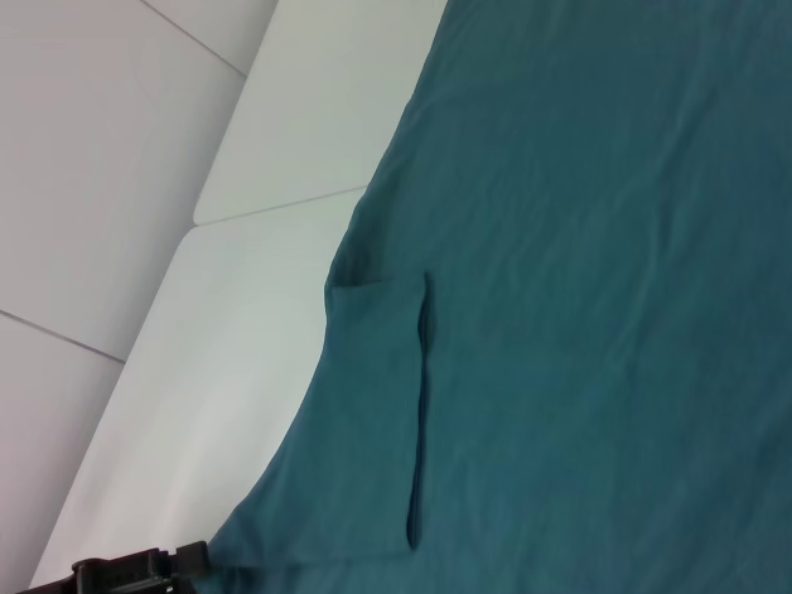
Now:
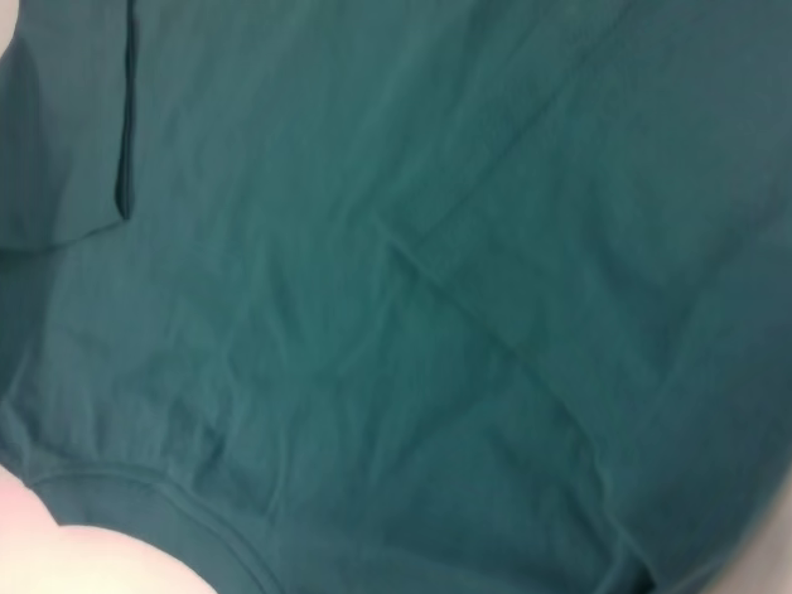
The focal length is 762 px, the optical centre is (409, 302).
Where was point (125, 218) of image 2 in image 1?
[413, 549]
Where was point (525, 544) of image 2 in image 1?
out of view
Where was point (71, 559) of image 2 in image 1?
out of view
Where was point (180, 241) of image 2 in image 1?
[468, 588]
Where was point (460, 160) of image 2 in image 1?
[762, 580]
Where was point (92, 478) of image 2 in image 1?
out of view
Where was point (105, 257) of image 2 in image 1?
[392, 586]
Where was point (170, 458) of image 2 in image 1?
out of view
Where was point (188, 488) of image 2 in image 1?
out of view
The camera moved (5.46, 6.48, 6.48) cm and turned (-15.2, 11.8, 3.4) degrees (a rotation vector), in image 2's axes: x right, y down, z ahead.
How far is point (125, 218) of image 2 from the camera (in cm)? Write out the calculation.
Same point in image 1: (413, 549)
Lens distortion: small
With the camera's turn undone = (413, 549) rotated by (15.2, -11.8, -3.4) degrees = (265, 345)
Shift in x = 265 - 125 = 140 px
Pixels from centre = 265 - 409 = -144 px
Depth = (focal length · move right - pixels from centre · move ahead) / shift = (762 · 5.46 - (-144) · 6.48) / 140 = (4160.52 - (-933.12)) / 140 = 5093.64 / 140 = 36.4 cm
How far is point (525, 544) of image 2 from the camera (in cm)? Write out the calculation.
Same point in image 1: out of view, so can't triangulate
Estimated depth ≈ 22.5 cm
